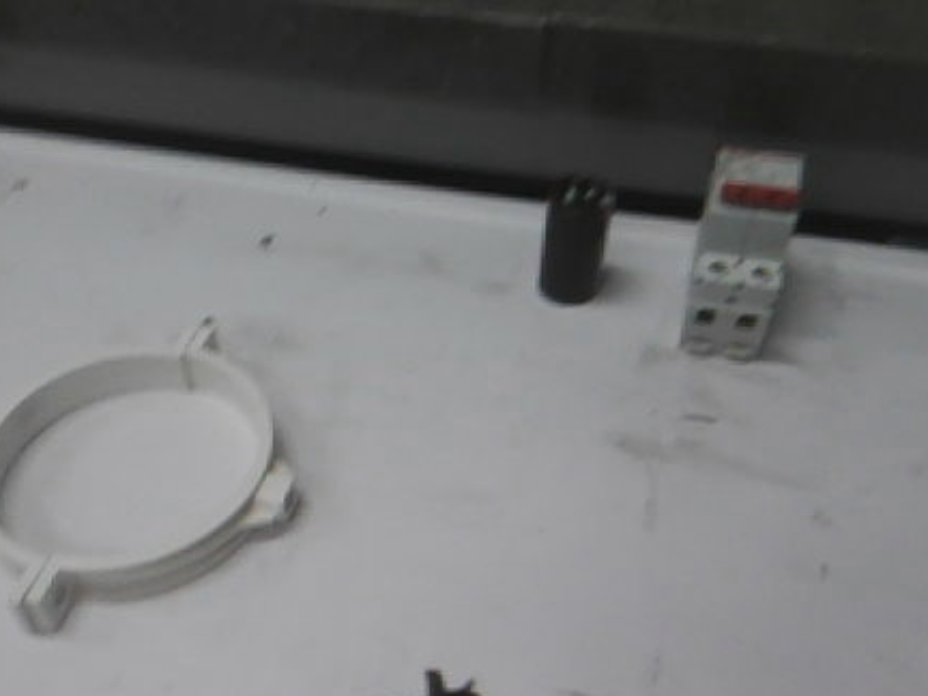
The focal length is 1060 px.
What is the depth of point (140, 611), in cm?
40.3
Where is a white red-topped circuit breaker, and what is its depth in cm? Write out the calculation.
Pixel: (755, 183)
Edges: (721, 354), (762, 152)
Span in the image = sqrt((762 - 721)^2 + (354 - 152)^2) = 206 px
True span: about 8.7 cm
Depth = focal length * true span / span in the image = 1060 * 8.7 / 206 = 44.8 cm
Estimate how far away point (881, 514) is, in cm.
42.1
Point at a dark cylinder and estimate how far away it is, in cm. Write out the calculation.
Pixel: (583, 203)
Edges: (562, 301), (586, 178)
Span in the image = sqrt((586 - 562)^2 + (301 - 178)^2) = 125 px
True span: about 5.6 cm
Depth = focal length * true span / span in the image = 1060 * 5.6 / 125 = 47.5 cm
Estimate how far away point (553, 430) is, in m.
0.455
